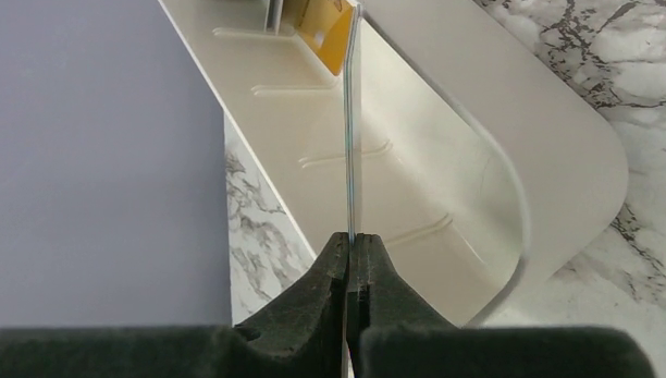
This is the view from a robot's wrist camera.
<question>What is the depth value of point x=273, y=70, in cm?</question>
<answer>about 28.2 cm</answer>
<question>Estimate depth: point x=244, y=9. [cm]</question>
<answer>about 31.3 cm</answer>
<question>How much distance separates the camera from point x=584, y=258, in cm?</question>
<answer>about 18.7 cm</answer>
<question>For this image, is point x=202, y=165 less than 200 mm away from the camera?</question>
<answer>no</answer>
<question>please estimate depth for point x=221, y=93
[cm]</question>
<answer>about 25.3 cm</answer>
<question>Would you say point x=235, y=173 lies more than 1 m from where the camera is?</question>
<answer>no</answer>
